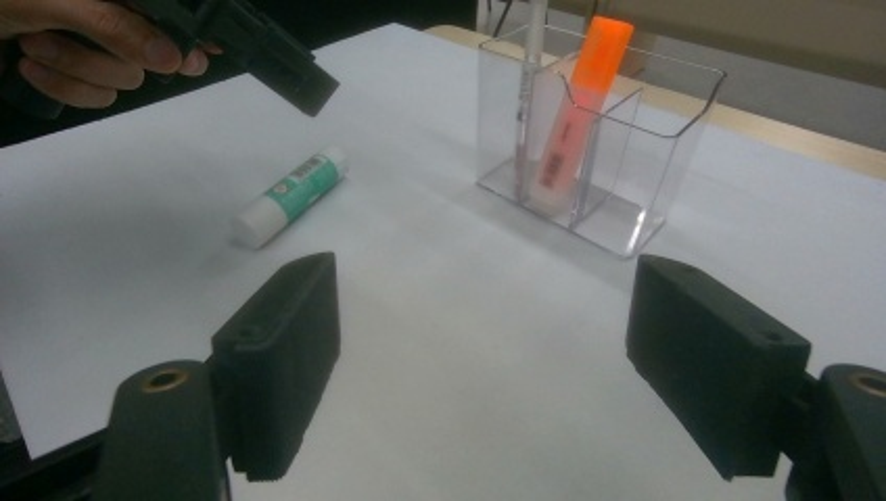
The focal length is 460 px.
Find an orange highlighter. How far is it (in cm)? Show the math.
Location: (611, 32)
Opposite edges: (561, 109), (592, 120)
Size in the image = √((592 − 561)² + (120 − 109)²) = 33 px
Real size ≈ 1.9 cm
Distance from the camera = focal length × real size ÷ size in the image = 460 × 1.9 ÷ 33 = 26.5 cm
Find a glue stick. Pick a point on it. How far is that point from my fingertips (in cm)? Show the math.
Where the fingertips would meet: at (478, 276), depth ≈ 11.2 cm
Glue stick: at (285, 203), depth ≈ 29.9 cm
Ahead = object depth − fingertip depth = 29.9 − 11.2 = 18.7 cm
Right of the fingertips ≈ -11.2 cm
Down from the fingertips ≈ -3.7 cm
Total distance = √(ahead² + right² + down²) = √(18.7² + (-11.2)² + (-3.7)²) = 22.1 cm
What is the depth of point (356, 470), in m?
0.19
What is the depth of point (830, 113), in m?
1.82
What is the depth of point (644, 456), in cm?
19.7
